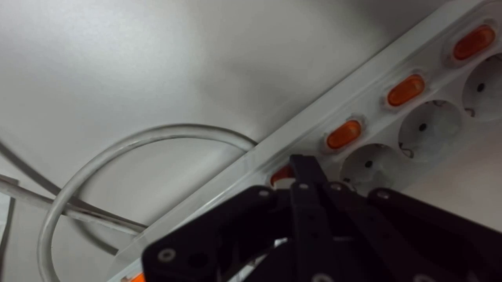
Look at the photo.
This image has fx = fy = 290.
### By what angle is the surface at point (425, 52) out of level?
8 degrees

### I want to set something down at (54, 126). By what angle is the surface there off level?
0 degrees

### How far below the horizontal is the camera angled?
66 degrees

